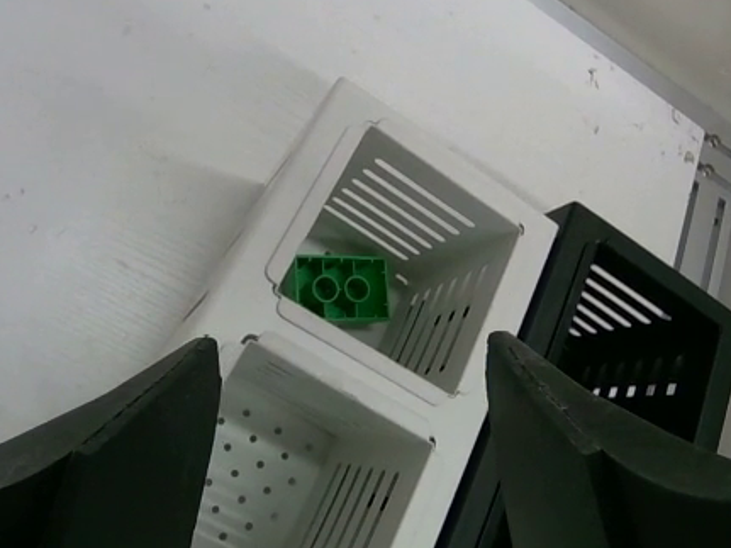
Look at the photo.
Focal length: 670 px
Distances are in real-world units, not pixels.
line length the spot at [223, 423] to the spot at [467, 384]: 129 millimeters
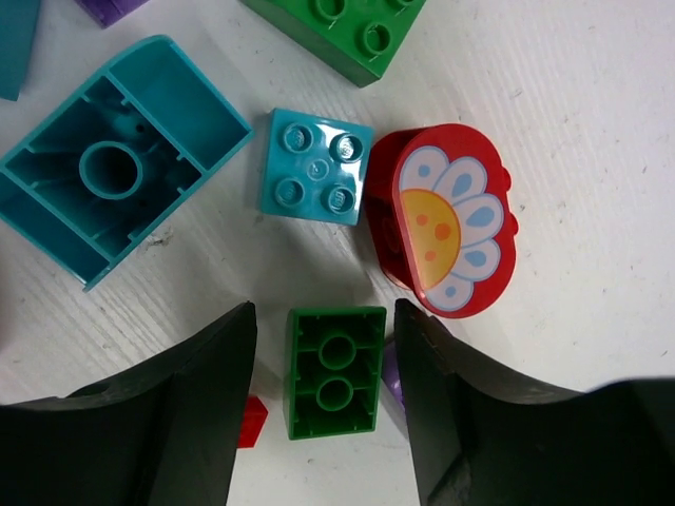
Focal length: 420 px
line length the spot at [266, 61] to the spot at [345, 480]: 170 millimeters
